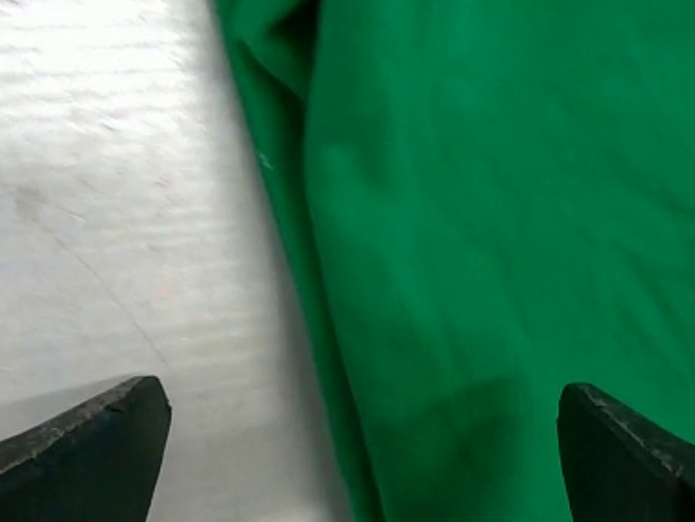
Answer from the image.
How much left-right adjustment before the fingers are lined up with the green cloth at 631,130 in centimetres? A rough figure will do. right by 6 cm
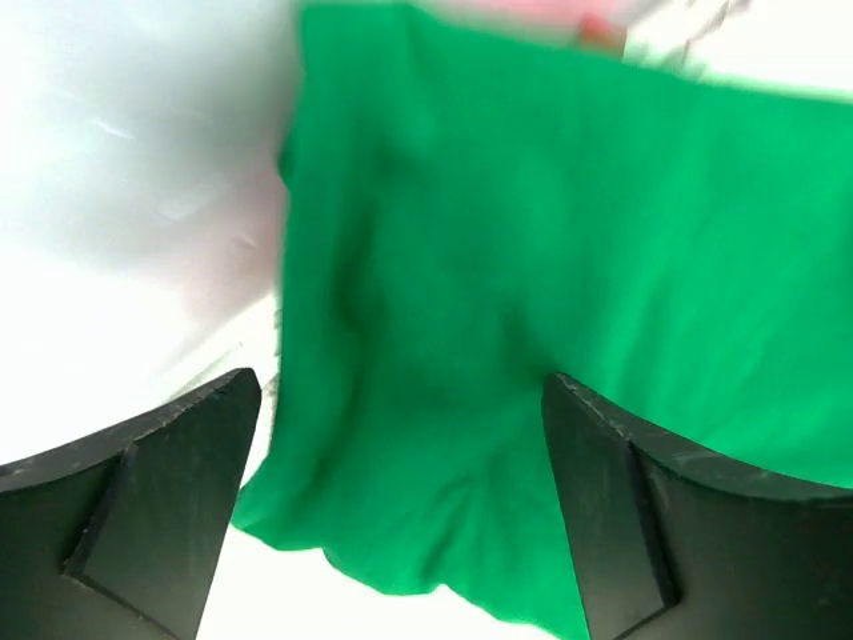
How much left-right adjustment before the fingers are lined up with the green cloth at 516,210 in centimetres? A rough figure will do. right by 4 cm
